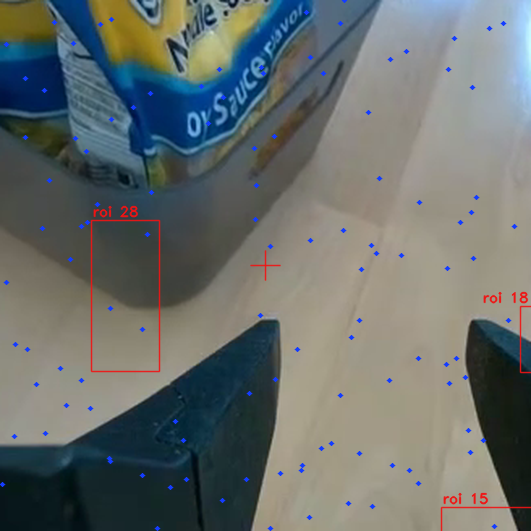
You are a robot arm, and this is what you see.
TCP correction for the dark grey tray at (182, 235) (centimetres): left 5.1, up 0.7
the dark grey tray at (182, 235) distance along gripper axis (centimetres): 4.6
